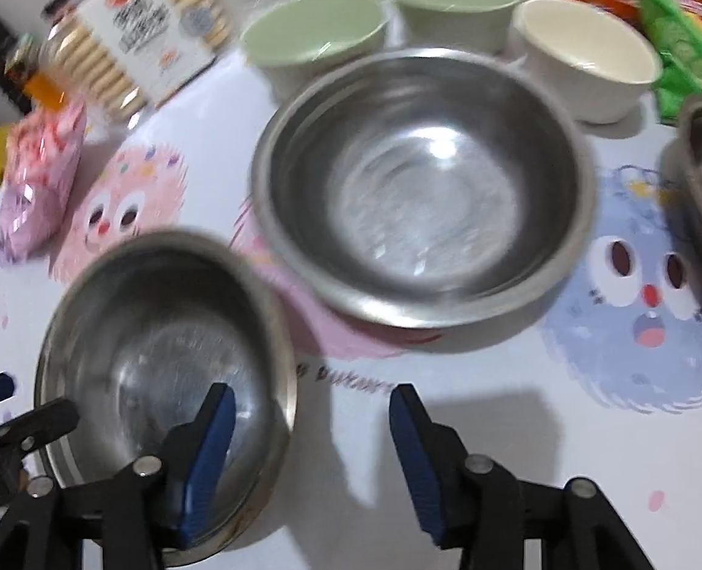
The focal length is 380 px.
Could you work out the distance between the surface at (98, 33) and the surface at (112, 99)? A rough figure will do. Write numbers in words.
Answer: eight centimetres
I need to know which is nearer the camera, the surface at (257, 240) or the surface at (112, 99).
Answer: the surface at (257, 240)
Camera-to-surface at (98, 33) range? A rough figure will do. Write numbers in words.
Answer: twenty-three centimetres
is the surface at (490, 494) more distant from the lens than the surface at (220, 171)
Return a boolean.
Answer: false
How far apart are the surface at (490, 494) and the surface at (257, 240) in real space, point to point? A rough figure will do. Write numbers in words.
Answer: twenty centimetres
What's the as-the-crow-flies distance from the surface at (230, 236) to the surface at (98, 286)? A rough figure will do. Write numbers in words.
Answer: nine centimetres
